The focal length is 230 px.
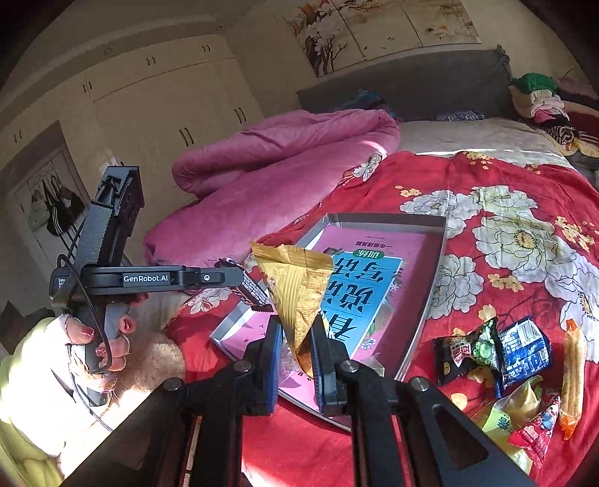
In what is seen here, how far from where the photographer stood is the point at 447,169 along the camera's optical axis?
0.479 meters

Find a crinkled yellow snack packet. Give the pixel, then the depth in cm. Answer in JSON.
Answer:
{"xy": [295, 278], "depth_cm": 10.4}

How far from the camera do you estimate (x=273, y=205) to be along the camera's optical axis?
1.664 ft

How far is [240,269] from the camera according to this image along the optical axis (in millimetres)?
222

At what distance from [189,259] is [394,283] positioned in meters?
0.372

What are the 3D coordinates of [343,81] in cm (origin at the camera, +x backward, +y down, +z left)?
(-167.6, -173.2, -44.6)

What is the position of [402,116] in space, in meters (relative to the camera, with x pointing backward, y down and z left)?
(-1.542, -1.257, -0.912)

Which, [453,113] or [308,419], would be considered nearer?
[308,419]

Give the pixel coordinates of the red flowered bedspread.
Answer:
[505, 194]

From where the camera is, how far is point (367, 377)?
0.072 meters

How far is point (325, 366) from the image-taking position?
81 millimetres

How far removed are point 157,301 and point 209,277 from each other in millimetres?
459

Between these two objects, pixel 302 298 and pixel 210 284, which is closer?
pixel 302 298

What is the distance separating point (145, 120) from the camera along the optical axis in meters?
1.586

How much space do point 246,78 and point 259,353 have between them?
132.62 inches

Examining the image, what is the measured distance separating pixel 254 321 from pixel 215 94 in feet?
9.335

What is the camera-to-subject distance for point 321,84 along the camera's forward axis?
1.825 metres

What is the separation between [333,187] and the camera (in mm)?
576

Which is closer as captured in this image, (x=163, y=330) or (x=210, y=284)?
(x=210, y=284)
